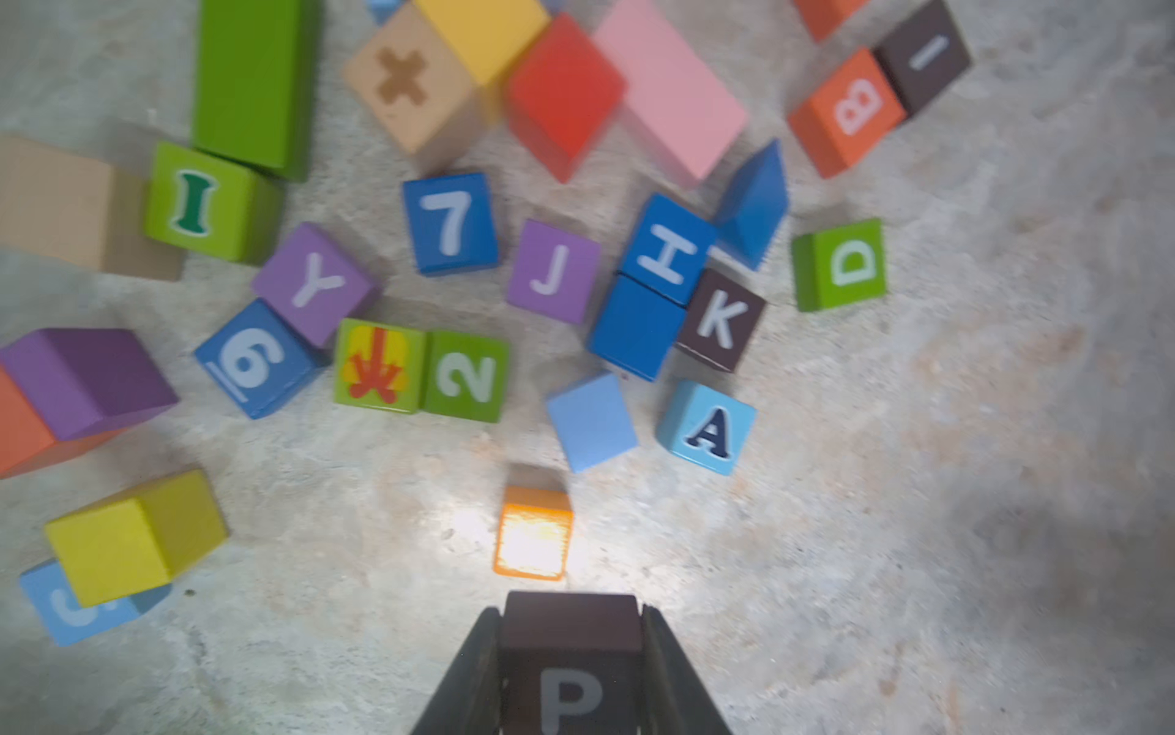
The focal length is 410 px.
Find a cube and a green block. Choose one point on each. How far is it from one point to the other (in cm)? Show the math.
Cube: at (259, 361), depth ≈ 14.1 cm
Green block: at (259, 37), depth ≈ 12.9 cm
Difference across the image ≈ 9.5 cm
Depth difference = 14.1 - 12.9 = 1.2 cm
Total distance = sqrt(difference across the image^2 + depth difference^2) = sqrt(9.5^2 + 1.2^2) = 9.6 cm
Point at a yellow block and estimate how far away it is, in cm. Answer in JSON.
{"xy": [132, 539], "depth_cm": 13.2}
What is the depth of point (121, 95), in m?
0.138
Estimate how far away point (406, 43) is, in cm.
12.2
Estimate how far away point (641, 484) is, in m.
0.179
